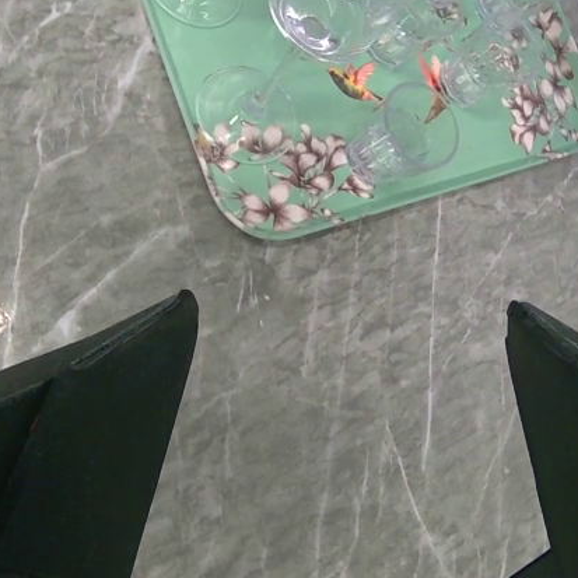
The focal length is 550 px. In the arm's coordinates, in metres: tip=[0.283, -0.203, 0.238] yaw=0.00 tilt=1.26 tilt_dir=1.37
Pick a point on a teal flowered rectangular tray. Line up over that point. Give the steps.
Teal flowered rectangular tray: pixel (300, 193)
Spot straight below the gripper: (169, 371)
Error right in the image: about 0.074 m
Error up in the image: about 0.131 m
Image right, in the arm's axes = (cos(yaw), sin(yaw)) = (cos(0.00), sin(0.00)) = (1.000, 0.000)
Image up, in the arm's axes = (-sin(yaw), cos(yaw)) = (0.000, 1.000)
Move = error right * image right + error up * image up = 0.074 * (1.000, 0.000) + 0.131 * (0.000, 1.000) = (0.074, 0.131) m
Goal = tip + move = (0.283, -0.203) + (0.074, 0.131) = (0.357, -0.072) m
Length of the move = sqrt(0.074^2 + 0.131^2) = 0.150 m
Lined up already (within 0.02 m)? 0.150 >= 0.02, so no
